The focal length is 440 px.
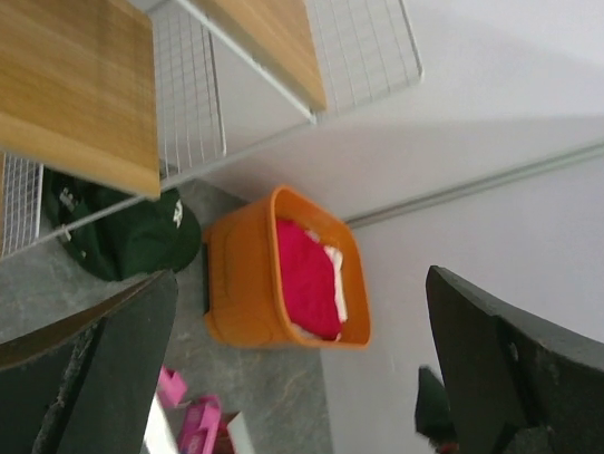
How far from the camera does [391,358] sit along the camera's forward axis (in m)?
1.036

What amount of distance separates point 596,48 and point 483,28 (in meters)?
0.208

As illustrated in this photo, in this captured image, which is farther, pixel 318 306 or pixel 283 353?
pixel 283 353

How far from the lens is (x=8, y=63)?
0.920 feet

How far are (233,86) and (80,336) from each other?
57.6cm

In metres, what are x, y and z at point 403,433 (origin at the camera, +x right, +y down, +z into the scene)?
(0.230, 0.465, 0.984)

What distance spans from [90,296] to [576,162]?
98.5 centimetres

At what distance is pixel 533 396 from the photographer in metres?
0.080

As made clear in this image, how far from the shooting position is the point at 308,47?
30.2 cm

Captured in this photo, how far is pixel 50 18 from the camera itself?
0.319m

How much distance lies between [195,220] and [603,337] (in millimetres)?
814

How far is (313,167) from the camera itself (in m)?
0.886

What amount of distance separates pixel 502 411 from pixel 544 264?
0.968 metres

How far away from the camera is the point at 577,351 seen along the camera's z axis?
0.251ft

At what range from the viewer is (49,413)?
0.077 metres

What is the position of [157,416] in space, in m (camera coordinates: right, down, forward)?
(-0.183, 0.241, 0.555)

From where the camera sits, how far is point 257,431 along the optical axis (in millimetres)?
792

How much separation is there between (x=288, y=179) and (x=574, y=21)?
0.550 m

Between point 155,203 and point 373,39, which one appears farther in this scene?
point 155,203

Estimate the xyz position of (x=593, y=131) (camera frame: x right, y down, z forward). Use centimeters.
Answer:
(59.4, -19.5, 87.6)

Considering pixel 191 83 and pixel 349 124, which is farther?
pixel 349 124

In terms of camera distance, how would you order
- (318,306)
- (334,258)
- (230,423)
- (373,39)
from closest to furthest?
(373,39) < (230,423) < (318,306) < (334,258)

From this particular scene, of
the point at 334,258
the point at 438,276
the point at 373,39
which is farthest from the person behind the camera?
the point at 334,258
